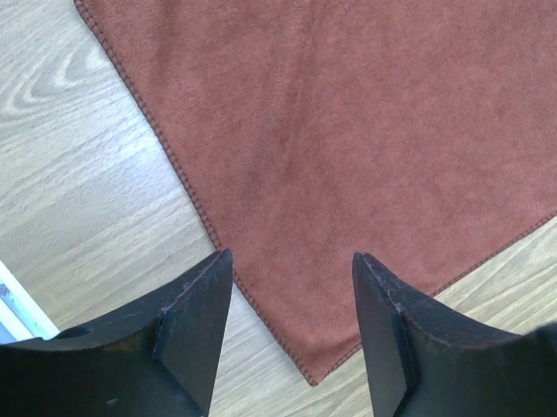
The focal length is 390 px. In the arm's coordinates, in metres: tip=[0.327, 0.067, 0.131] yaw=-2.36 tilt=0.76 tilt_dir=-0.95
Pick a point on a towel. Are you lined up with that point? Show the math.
Towel: at (385, 122)
Going straight down, the gripper lands at: (273, 215)
Offset right in the picture ≈ 0.078 m
Offset up in the picture ≈ 0.063 m
Picture right, in the arm's axes = (cos(yaw), sin(yaw)) = (cos(-2.36), sin(-2.36)) = (-0.710, -0.704)
Picture up, in the arm's axes = (-sin(yaw), cos(yaw)) = (0.704, -0.710)
Move = offset right · picture right + offset up · picture up = 0.078 · (-0.710, -0.704) + 0.063 · (0.704, -0.710) = (-0.011, -0.100) m
Target = tip + move = (0.327, 0.067) + (-0.011, -0.100) = (0.316, -0.033) m
Length of the move = √((-0.011)² + (-0.100)²) = 0.101 m
Lined up (within 0.02 m)? 0.101 ≥ 0.02, so no
